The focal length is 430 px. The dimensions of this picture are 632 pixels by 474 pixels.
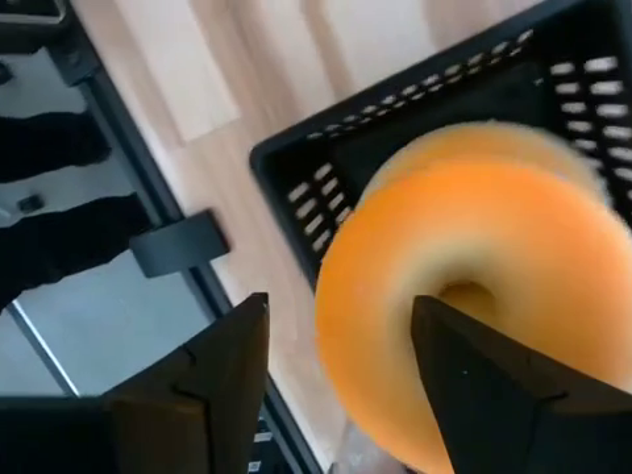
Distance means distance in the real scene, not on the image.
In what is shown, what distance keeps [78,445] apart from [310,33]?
0.572ft

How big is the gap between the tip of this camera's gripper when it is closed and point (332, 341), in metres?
0.009

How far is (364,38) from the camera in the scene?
0.172 m

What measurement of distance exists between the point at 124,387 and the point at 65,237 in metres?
1.044

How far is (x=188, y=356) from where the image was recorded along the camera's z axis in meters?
0.071

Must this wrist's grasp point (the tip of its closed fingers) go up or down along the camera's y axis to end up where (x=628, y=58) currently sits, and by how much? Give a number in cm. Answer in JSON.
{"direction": "up", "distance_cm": 6.5}

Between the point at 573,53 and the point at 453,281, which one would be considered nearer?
the point at 453,281

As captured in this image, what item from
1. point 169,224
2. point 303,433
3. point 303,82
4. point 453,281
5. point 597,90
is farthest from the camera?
point 303,433

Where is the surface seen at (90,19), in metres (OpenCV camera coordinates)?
(-0.106, -0.102, 0.196)

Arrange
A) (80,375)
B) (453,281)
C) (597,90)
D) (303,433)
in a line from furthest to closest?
(80,375), (303,433), (597,90), (453,281)

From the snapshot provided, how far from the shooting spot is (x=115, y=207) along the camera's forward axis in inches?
44.84

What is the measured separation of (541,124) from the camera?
0.166 meters

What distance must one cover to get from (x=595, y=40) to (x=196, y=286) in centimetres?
20.5

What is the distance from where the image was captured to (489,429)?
0.071 metres

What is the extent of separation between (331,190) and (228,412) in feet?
0.407

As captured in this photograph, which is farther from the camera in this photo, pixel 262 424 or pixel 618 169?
pixel 262 424

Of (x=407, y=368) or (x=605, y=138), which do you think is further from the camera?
(x=605, y=138)

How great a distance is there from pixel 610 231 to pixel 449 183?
0.034m

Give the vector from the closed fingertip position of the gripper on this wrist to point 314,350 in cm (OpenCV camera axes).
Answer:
(-0.8, 4.5, 13.0)

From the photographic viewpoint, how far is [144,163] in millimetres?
218

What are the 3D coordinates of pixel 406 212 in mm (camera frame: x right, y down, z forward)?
(21, -6, 102)

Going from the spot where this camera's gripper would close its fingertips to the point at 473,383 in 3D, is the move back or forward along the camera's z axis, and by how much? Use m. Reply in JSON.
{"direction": "back", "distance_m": 0.034}

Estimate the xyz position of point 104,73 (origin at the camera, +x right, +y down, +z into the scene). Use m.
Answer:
(-0.103, -0.080, 0.204)

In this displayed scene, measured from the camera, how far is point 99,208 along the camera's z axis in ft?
3.581

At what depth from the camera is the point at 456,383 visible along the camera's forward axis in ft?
0.268

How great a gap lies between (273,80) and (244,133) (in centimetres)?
2.8

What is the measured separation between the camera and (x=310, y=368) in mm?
245
